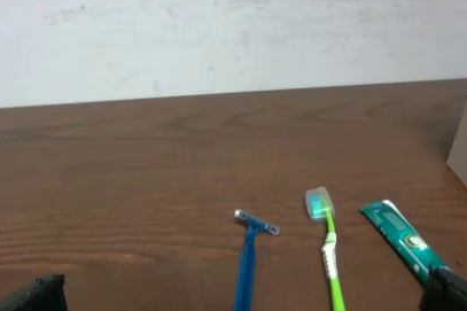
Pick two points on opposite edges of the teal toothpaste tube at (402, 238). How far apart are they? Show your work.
Physical size ~ 2.5 cm
Edges: (392, 247), (414, 229)
Size in pixels = sqrt((414 - 392)**2 + (247 - 229)**2) = 28 px
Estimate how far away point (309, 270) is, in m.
0.31
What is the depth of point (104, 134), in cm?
51.3
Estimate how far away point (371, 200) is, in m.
0.38
